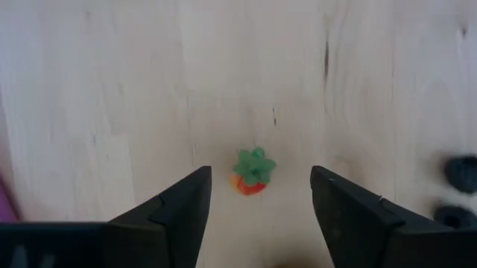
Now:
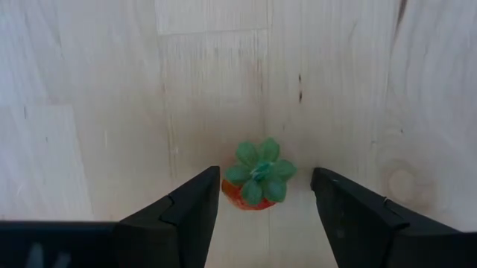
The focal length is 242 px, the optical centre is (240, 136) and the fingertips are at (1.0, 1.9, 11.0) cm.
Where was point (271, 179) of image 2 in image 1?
[260, 171]
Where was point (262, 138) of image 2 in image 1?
[253, 147]
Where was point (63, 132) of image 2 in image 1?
[120, 151]
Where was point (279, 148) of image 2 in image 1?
[264, 152]
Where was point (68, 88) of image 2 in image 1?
[125, 123]
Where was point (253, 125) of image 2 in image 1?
[247, 139]
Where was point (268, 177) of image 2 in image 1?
[259, 170]
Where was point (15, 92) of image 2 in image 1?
[89, 127]
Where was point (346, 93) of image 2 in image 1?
[302, 118]
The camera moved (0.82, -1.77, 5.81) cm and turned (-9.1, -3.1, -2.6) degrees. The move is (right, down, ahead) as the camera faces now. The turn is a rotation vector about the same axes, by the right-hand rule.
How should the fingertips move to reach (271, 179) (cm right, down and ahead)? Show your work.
In image 1: (260, 171)
Lens distortion: small
Without the rotation = (260, 171) rotated by (9.1, 3.1, 2.6) degrees = (272, 134)
Shift in y = 134 - 179 = -45 px
Pixels from centre = 134 - 136 = -2 px
Depth = (focal length * move down - pixels from centre * move ahead) / shift = (242 * (-1.77) - (-2) * 5.81) / (-45) = (-428.34 - (-11.62)) / (-45) = -416.72 / (-45) = 9.3 cm
Right of the camera = (x - centre x) * depth / focal length = (271 - 240) * 9.3 / 242 = 1.2 cm
Down from the camera = (y - centre y) * depth / focal length = (179 - 136) * 9.3 / 242 = 1.7 cm
From the fingertips = (right, down, depth) - fingertips = (1.2, 1.7, 9.3) - (1.0, 1.9, 11.0) = (0.2, -0.2, -1.7) cm
Would the fingertips close on that exact spot? yes
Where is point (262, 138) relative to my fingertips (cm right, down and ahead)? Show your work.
In image 1: (253, 147)
Lens distortion: small
Without the rotation = (253, 147) rotated by (9.1, 3.1, 2.6) degrees = (267, 109)
Shift in y = 109 - 138 = -29 px
Pixels from centre = 109 - 136 = -27 px
Depth = (focal length * move down - pixels from centre * move ahead) / shift = (242 * (-1.77) - (-27) * 5.81) / (-29) = (-428.34 - (-156.87)) / (-29) = -271.47 / (-29) = 9.4 cm
Right of the camera = (x - centre x) * depth / focal length = (262 - 240) * 9.4 / 242 = 0.9 cm
Down from the camera = (y - centre y) * depth / focal length = (138 - 136) * 9.4 / 242 = 0.1 cm
From the fingertips = (right, down, depth) - fingertips = (0.9, 0.1, 9.4) - (1.0, 1.9, 11.0) = (-0.1, -1.8, -1.6) cm
Would the fingertips close on that exact spot? no
